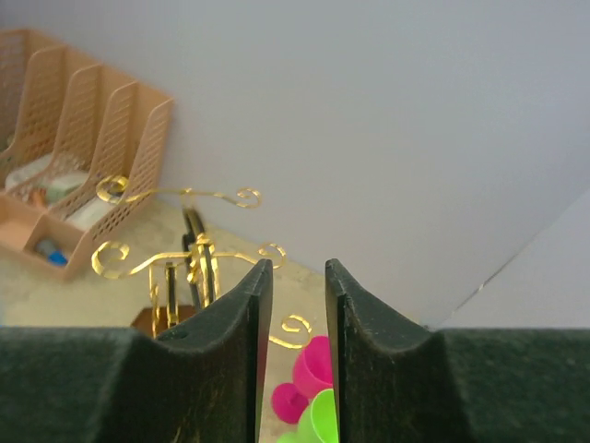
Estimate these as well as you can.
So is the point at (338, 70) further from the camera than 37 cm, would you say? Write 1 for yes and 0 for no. 1
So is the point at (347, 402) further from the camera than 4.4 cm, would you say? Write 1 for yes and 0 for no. 1
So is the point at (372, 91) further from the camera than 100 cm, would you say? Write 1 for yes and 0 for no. 0
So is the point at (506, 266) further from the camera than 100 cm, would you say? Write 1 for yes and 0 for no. 0
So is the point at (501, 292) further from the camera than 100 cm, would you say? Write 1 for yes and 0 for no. 0
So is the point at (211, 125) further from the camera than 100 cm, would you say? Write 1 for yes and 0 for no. 0
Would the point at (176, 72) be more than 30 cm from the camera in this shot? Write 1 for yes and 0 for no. 1
